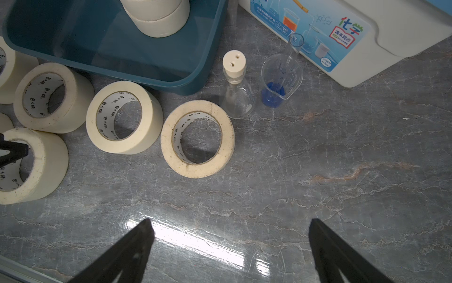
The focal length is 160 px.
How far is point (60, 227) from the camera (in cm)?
27.7
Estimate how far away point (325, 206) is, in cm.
25.5
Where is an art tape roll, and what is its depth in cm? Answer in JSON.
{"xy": [196, 109], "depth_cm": 25.9}
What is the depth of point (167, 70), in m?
0.308
